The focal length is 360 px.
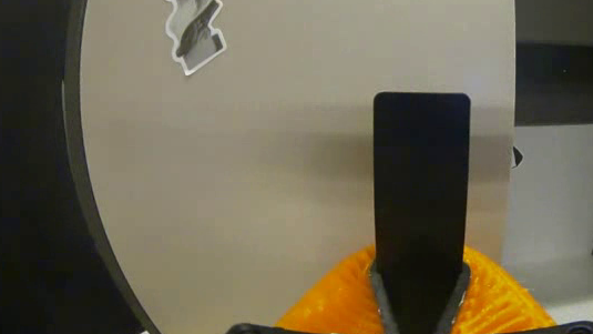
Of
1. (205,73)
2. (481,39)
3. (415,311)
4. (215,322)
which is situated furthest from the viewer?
(215,322)

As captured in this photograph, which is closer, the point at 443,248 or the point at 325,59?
the point at 443,248

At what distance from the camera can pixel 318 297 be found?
11.4cm

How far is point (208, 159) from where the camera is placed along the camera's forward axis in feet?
0.580

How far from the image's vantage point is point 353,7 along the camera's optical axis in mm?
137

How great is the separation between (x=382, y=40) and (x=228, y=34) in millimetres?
73

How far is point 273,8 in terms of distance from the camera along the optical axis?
0.147m

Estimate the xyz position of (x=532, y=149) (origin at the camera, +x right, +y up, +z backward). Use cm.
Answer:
(29.0, 1.4, -37.1)

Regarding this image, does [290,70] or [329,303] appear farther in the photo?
[290,70]

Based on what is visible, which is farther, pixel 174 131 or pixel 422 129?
pixel 174 131

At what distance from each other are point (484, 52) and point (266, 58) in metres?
0.098

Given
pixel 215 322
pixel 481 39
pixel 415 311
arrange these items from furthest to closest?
pixel 215 322, pixel 481 39, pixel 415 311

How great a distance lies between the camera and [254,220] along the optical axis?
17.9cm

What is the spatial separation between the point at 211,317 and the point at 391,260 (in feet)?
0.513

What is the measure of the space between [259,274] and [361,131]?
0.106 metres

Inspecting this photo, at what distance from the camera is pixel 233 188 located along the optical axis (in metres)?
0.177

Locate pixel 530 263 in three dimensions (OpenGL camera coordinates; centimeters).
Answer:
(31.0, -17.8, -41.5)

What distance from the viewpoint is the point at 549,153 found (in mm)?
366

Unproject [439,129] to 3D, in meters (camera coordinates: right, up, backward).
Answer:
(0.044, 0.013, -0.102)

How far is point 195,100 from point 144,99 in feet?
0.117

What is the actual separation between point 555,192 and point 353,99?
0.392m

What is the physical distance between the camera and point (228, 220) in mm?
184

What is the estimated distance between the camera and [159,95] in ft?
0.580
